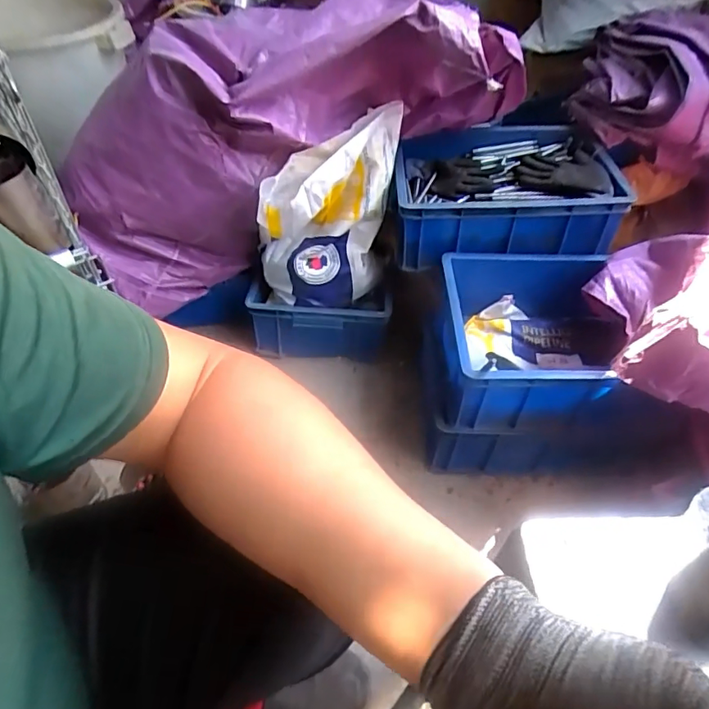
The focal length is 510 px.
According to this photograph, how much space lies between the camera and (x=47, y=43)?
3.835ft

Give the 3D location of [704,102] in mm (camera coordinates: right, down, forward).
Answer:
(590, -425, 859)

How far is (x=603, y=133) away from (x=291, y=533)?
1013 millimetres

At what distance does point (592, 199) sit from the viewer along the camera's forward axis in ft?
2.813

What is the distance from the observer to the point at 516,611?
22.7cm

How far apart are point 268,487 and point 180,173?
2.359 ft

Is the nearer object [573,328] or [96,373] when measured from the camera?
[96,373]

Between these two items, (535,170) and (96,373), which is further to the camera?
(535,170)

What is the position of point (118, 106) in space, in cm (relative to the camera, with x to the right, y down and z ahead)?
(-38.9, -40.9, 83.8)

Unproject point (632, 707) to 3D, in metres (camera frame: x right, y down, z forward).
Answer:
(0.100, 0.127, 0.183)

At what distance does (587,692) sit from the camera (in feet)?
0.624

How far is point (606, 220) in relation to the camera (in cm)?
88.7

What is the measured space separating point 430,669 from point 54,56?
4.715 feet

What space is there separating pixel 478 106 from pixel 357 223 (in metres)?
0.294

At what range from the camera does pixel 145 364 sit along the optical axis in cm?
30.0

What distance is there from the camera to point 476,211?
0.874 meters

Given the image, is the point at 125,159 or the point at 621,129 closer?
the point at 125,159

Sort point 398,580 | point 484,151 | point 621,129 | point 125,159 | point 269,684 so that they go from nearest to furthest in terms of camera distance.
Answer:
point 398,580 → point 269,684 → point 125,159 → point 621,129 → point 484,151

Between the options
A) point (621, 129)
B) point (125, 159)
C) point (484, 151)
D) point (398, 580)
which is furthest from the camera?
point (484, 151)

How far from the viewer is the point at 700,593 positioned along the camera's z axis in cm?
35.6

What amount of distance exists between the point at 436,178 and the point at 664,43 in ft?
1.465

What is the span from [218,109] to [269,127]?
3.13 inches

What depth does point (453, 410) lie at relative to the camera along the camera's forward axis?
82.1cm
